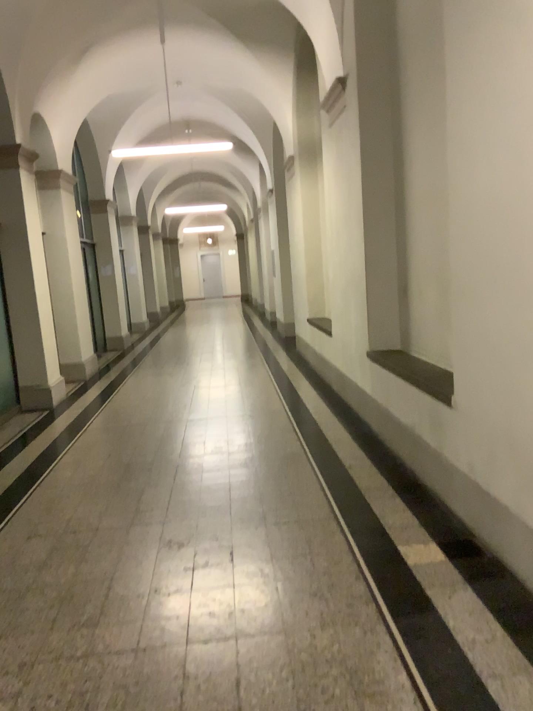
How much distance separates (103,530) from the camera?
11.4ft

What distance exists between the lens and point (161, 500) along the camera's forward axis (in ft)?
12.7

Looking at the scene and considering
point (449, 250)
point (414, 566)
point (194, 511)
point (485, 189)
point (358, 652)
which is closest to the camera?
point (358, 652)

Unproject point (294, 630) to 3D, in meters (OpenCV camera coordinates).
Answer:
(0.12, 1.15, 2.39)

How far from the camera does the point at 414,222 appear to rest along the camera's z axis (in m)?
4.50

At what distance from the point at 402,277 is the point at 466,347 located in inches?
79.5

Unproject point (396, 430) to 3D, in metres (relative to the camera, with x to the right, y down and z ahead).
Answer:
(0.98, 0.61, 4.36)

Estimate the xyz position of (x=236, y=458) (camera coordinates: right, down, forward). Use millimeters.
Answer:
(-231, 870, 4637)

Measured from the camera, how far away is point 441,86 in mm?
3387

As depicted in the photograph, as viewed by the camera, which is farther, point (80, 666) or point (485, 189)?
point (485, 189)

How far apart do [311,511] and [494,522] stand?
1.11 meters

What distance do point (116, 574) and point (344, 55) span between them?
4.29 metres

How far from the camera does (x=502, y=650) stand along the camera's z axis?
2.18 meters

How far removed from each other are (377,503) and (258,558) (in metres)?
0.94

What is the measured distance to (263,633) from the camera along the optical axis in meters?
2.38

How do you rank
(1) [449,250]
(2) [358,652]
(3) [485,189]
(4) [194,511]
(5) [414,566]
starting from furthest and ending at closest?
(4) [194,511] > (1) [449,250] > (5) [414,566] > (3) [485,189] > (2) [358,652]

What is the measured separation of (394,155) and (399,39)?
82 centimetres

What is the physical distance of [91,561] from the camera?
3.11 m

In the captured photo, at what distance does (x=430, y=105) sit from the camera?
3869 mm

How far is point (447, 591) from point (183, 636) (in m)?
1.15

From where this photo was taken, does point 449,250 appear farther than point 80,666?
Yes

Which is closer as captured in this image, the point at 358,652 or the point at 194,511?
the point at 358,652

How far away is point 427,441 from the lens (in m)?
3.77
